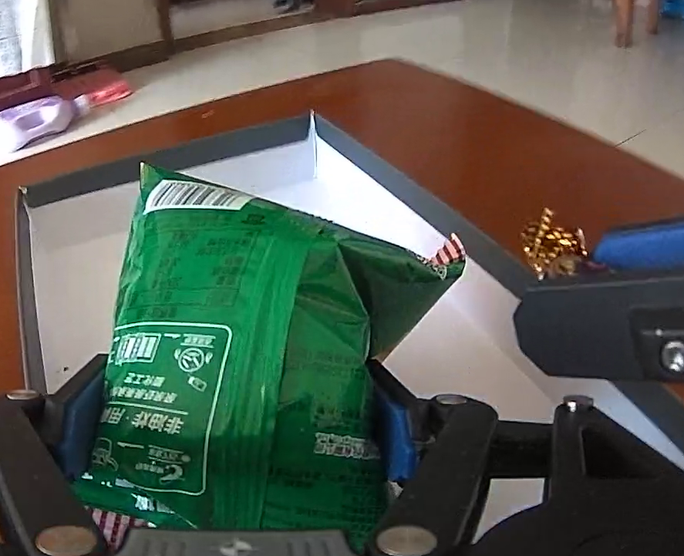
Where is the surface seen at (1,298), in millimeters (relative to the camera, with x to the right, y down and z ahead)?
(-164, 12, 246)

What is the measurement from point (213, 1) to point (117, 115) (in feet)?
6.21

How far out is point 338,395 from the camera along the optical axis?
11.3 centimetres

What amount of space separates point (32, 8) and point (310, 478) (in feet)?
5.88

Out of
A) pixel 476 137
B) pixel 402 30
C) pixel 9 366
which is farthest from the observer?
pixel 402 30

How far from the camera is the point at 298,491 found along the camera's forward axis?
0.11 m

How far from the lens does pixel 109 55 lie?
6.675ft

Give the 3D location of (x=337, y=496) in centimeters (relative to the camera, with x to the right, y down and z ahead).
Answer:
(0.0, 4.3, 10.9)

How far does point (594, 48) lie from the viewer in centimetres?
230.2

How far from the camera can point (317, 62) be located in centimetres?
204.3

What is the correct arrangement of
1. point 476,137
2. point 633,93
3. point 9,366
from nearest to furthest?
point 9,366 < point 476,137 < point 633,93

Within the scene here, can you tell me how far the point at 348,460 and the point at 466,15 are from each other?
3.02 metres

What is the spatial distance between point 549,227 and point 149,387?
0.26 metres

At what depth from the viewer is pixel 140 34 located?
6.802ft

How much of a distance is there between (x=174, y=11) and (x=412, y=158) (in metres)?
3.15

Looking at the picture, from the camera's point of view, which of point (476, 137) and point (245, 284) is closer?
point (245, 284)

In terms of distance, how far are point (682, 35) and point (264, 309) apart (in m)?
3.58

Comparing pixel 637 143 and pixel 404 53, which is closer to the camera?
pixel 637 143

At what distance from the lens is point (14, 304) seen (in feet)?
0.80

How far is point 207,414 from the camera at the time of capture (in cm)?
10.5

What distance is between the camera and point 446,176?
34.8 cm

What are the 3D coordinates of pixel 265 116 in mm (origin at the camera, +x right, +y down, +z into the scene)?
(-57, -124, 428)

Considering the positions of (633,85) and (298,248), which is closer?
(298,248)
